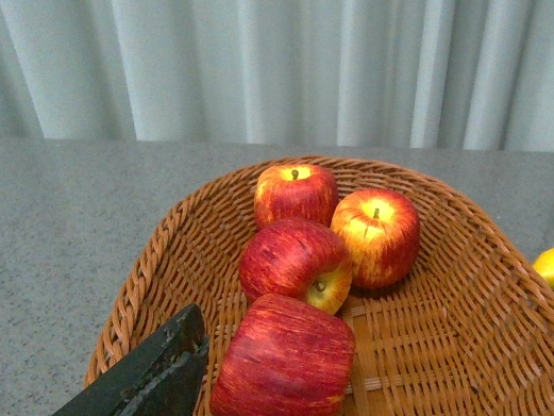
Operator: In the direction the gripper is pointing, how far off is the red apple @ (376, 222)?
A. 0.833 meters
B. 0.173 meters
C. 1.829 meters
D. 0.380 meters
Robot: B
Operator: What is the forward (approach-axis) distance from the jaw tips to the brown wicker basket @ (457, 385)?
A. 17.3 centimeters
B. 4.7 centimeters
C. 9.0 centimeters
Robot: C
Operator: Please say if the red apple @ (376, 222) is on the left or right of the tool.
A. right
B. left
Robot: A
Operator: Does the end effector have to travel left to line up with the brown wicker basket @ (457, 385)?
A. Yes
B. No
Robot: B
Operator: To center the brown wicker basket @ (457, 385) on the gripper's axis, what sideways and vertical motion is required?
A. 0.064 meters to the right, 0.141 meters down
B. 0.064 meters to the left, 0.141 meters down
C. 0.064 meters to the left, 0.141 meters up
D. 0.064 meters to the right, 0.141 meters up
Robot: A
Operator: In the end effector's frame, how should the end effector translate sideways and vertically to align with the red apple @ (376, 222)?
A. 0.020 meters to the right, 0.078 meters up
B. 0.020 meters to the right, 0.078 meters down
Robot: B
